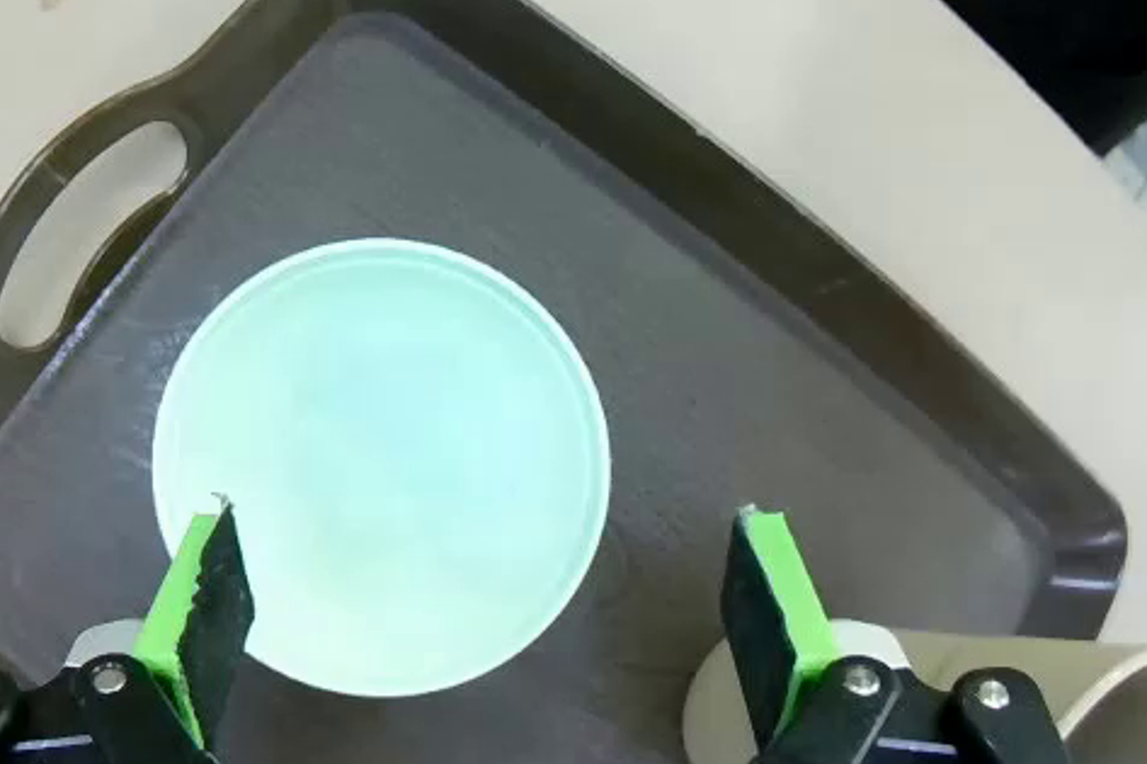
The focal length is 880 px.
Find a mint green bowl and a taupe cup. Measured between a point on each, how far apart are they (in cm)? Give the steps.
Mint green bowl: pixel (379, 464), depth ≈ 21.8 cm
Taupe cup: pixel (1143, 750), depth ≈ 14.0 cm
Difference across the image ≈ 19.0 cm
Depth difference = 21.8 − 14.0 = 7.8 cm
Distance = √(difference across the image² + depth difference²) = √(19.0² + 7.8²) = 20.5 cm
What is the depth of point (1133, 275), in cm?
32.3
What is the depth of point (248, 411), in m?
0.210
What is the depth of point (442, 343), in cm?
22.3
